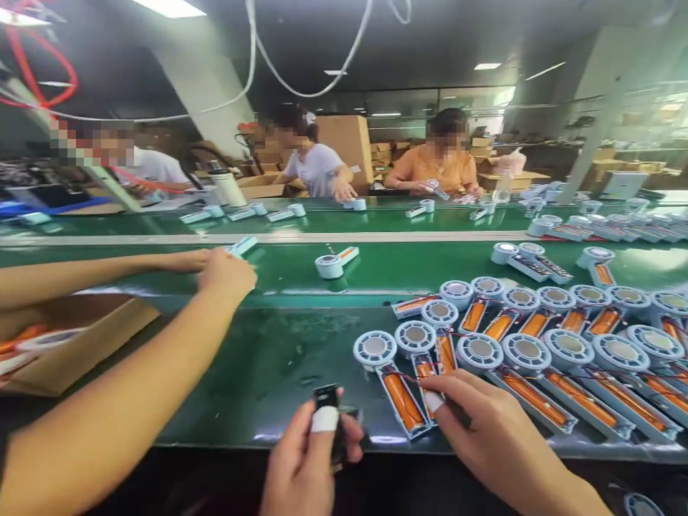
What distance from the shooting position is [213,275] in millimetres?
445

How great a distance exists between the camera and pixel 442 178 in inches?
45.63

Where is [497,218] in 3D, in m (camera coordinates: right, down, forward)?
(0.786, -0.273, 1.019)

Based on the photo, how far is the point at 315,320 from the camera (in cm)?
45.2

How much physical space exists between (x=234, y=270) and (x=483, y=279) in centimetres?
46.7

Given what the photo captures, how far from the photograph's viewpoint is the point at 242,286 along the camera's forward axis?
0.464 metres

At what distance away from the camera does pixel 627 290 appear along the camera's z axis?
0.289 m

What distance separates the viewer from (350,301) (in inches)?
19.36

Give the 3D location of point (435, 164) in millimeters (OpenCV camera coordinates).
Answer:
(496, -678, 1154)

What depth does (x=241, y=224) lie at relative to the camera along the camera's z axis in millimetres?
1183

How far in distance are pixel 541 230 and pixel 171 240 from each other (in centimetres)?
126.4

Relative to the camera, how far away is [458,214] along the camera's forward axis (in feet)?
5.180

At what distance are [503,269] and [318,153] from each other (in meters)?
1.285

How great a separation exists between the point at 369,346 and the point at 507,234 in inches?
27.28

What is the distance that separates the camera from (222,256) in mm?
488

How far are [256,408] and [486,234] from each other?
31.47 inches

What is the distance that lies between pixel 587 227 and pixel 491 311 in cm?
58.7

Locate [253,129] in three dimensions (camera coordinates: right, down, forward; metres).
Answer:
(-1.877, -3.706, 5.600)
